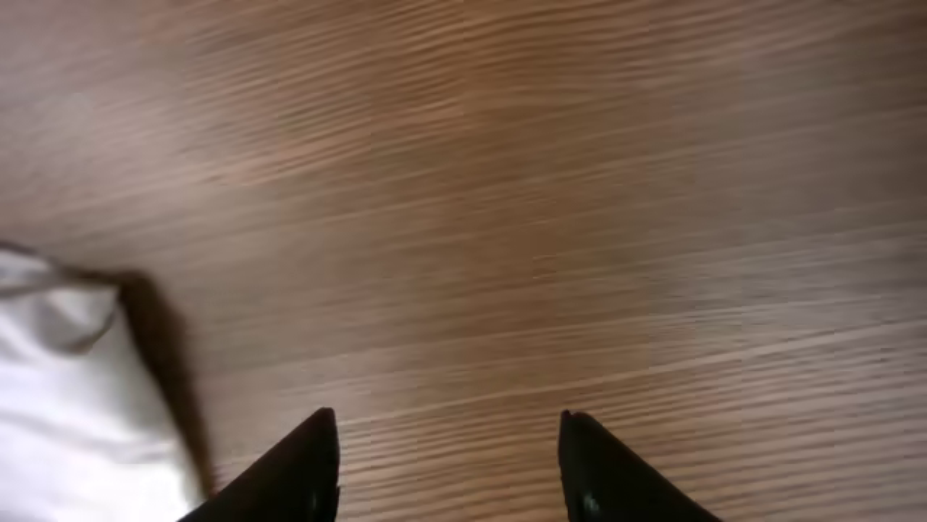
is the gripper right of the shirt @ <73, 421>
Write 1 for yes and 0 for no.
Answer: 1
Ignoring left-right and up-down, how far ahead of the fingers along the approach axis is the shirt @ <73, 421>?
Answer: Around 10.5 cm forward.
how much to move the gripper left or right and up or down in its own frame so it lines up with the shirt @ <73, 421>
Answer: You'd move 19.4 cm left and 9.9 cm down.
